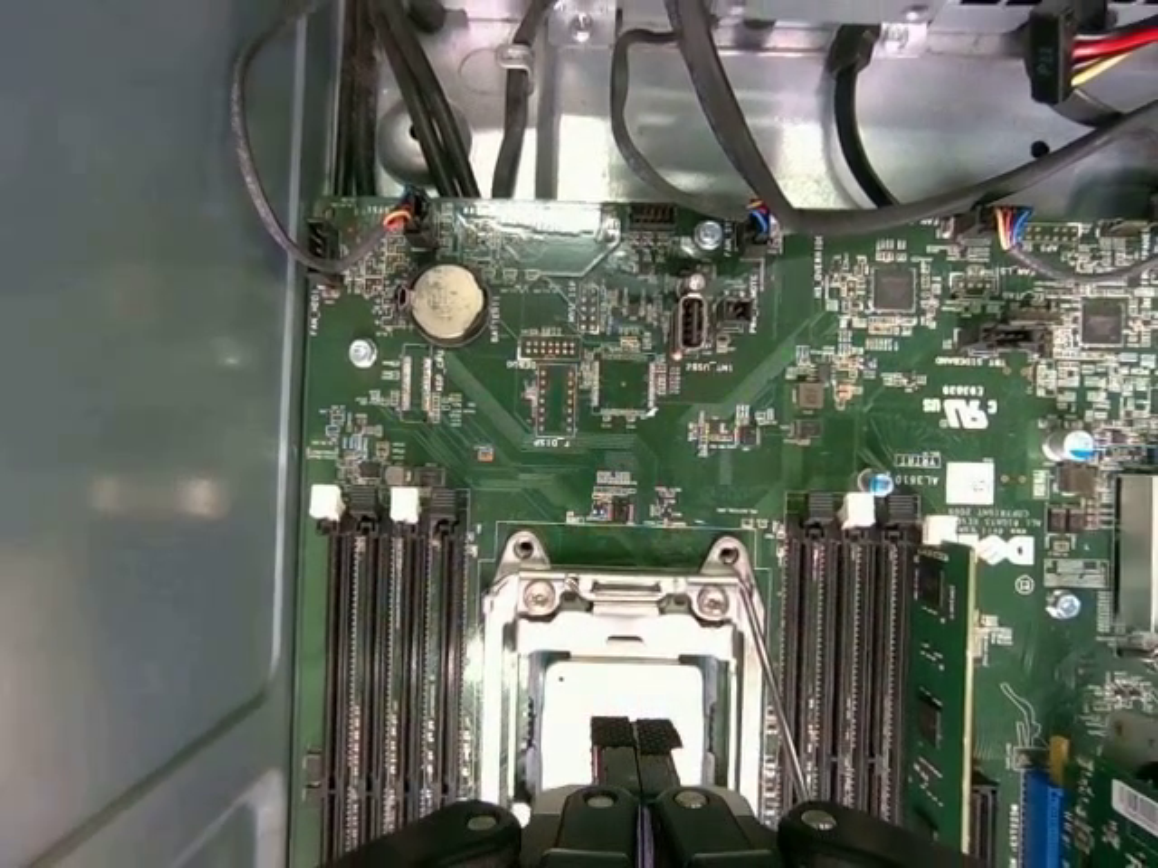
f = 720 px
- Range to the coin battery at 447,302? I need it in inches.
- approx. 7.5 inches
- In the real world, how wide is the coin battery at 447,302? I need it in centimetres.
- approx. 2.1 centimetres
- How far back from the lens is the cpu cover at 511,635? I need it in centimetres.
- approx. 19.3 centimetres
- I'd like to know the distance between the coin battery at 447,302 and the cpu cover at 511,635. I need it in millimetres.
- approx. 91 millimetres
